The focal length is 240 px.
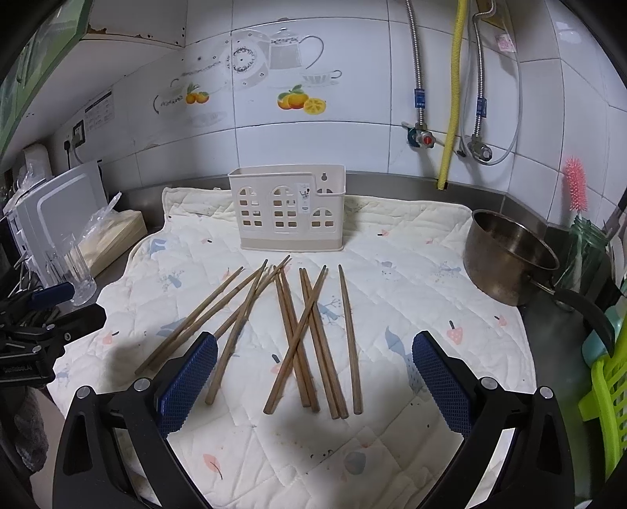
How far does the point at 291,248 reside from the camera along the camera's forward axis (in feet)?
1.411

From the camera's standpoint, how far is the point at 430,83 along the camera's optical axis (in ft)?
1.124

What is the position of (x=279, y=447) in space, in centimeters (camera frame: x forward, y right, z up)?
(16.5, -2.8, -15.8)

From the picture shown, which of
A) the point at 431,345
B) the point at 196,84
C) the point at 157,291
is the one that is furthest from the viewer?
the point at 196,84

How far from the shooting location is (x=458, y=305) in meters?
0.301

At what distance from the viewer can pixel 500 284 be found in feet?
0.938

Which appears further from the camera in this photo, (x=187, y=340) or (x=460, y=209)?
(x=460, y=209)

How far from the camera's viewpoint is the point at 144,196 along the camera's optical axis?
0.536 metres

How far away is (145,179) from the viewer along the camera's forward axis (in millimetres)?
537

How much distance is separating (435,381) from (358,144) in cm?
47.9

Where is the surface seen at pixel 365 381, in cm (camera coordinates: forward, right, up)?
(22.1, 5.4, -11.7)

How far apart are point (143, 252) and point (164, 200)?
16.5cm

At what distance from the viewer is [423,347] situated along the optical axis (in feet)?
0.317

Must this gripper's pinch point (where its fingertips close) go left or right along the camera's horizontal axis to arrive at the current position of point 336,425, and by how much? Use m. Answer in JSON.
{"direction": "right", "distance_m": 0.020}

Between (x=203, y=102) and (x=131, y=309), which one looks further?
(x=203, y=102)

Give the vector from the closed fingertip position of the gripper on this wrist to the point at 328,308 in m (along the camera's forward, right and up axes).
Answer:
(0.183, 0.019, -0.018)

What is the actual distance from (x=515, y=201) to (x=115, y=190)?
44.17 inches

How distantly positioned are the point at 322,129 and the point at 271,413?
19.35 inches

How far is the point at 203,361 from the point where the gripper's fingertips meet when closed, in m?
0.062

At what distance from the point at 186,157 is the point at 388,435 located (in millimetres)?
658

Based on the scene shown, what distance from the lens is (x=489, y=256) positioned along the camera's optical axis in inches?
11.41

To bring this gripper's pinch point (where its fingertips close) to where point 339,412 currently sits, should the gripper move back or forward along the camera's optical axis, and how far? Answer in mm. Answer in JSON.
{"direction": "forward", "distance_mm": 63}

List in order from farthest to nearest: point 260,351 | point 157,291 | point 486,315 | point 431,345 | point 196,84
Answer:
point 196,84, point 157,291, point 486,315, point 260,351, point 431,345

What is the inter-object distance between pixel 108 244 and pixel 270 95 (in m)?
0.501

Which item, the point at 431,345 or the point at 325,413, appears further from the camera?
the point at 325,413

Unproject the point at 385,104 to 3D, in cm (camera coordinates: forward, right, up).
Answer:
(39.1, 14.8, 32.7)

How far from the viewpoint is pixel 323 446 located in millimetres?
166
